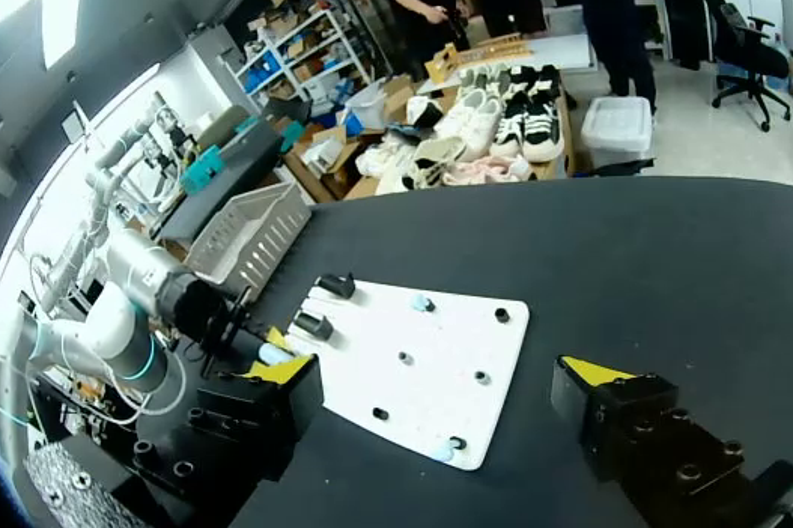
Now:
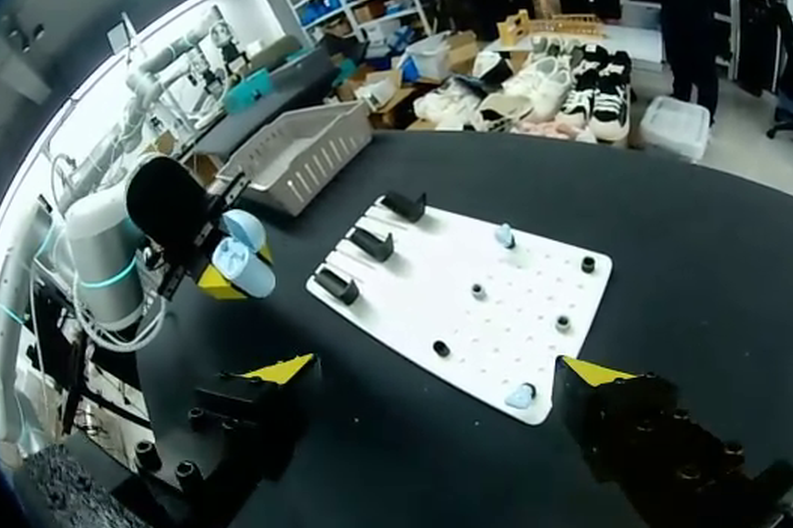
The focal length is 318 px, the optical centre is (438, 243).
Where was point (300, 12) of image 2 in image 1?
[242, 80]
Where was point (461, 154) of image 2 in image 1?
[389, 221]
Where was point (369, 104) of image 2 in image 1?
[318, 166]
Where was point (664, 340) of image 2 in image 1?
hidden
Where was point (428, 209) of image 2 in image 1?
[359, 284]
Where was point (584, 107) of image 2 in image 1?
[515, 133]
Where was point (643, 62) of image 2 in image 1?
[573, 69]
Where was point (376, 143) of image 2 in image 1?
[316, 218]
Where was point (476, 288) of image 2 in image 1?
[402, 355]
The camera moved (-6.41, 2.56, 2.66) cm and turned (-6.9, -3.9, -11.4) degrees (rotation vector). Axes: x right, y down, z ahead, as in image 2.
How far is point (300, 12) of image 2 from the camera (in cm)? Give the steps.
Match in image 1: (242, 80)
Lens distortion: too large to triangulate
Depth by eye ≈ 357.9 cm
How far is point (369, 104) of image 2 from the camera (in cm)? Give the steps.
Match in image 1: (318, 166)
Lens distortion: too large to triangulate
Depth by eye ≈ 168.9 cm
